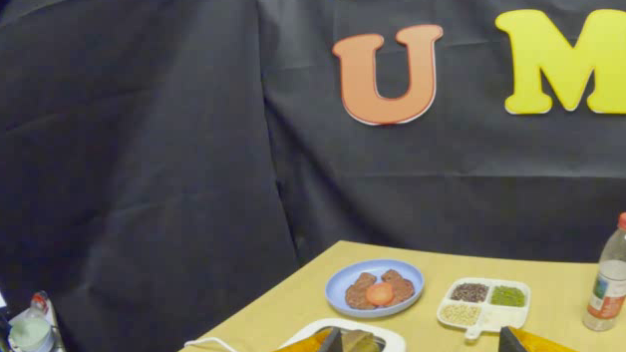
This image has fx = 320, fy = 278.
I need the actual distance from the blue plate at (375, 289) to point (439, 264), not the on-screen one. Around 19.3 cm
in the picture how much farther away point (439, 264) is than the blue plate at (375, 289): Around 8.9 cm
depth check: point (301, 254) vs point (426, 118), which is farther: Point (301, 254)
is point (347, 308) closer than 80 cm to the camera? Yes
